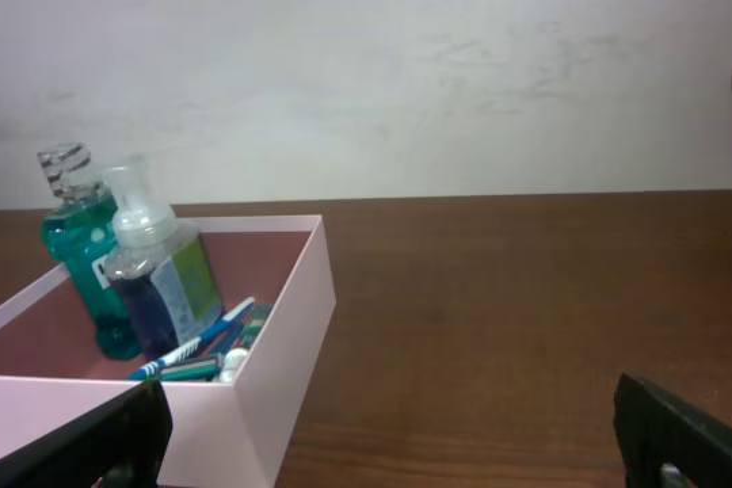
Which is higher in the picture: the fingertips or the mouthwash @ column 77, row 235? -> the mouthwash @ column 77, row 235
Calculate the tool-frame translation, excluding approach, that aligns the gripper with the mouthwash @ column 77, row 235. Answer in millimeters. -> left by 221 mm; down by 56 mm
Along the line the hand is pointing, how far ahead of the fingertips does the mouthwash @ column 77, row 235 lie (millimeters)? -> 218 mm
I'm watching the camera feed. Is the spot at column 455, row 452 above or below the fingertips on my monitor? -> below
